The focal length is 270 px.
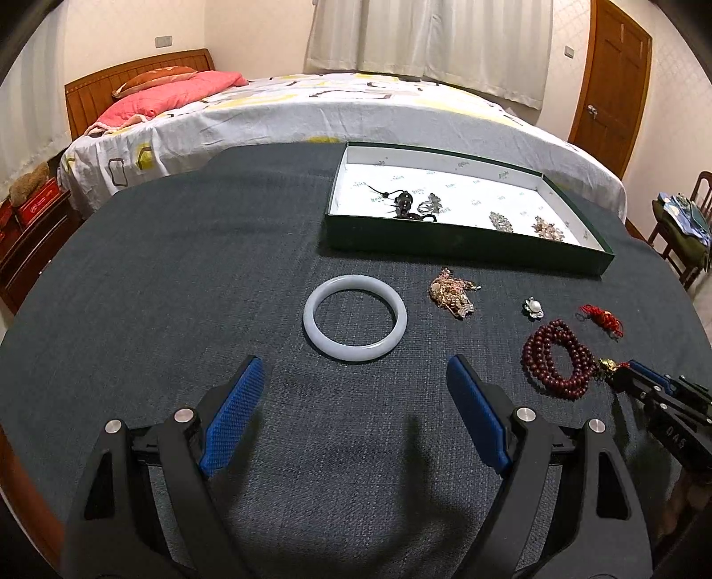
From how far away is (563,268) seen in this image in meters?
0.231

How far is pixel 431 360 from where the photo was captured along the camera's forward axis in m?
0.166

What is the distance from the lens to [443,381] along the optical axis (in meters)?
0.156

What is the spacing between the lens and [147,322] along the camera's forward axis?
16.9cm

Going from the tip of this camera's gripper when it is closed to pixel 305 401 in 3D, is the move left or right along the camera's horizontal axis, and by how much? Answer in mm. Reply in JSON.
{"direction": "left", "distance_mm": 29}

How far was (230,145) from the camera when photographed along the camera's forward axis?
53.8 centimetres

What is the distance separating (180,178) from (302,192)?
0.224m

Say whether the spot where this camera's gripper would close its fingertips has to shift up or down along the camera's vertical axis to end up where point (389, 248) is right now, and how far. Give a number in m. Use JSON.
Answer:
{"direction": "up", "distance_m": 0.068}

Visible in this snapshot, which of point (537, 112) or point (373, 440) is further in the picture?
point (537, 112)

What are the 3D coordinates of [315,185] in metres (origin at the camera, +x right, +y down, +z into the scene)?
(-0.050, -0.124, 0.315)

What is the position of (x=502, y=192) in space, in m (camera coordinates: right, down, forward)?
(0.214, -0.140, 0.345)

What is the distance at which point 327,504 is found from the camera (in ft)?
0.342

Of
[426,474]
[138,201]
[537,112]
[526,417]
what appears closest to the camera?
[526,417]

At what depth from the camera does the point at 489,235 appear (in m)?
0.211

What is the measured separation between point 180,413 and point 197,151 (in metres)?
0.706

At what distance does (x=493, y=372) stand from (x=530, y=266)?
135 mm

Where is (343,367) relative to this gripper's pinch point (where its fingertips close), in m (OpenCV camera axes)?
(-0.008, 0.013, 0.030)

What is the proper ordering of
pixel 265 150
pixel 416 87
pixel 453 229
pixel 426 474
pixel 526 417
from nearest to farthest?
pixel 526 417 < pixel 426 474 < pixel 453 229 < pixel 265 150 < pixel 416 87

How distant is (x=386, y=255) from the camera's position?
0.759ft

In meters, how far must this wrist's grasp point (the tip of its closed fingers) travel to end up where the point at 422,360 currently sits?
0.055

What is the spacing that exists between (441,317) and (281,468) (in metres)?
0.143

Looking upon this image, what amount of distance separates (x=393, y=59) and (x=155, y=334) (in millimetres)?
1930

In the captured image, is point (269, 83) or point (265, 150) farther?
point (269, 83)

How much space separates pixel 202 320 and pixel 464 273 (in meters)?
0.212

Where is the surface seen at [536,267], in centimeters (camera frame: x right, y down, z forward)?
(18.2, -2.1, 23.4)

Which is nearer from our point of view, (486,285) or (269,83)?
(486,285)

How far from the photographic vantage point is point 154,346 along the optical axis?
15.6 centimetres
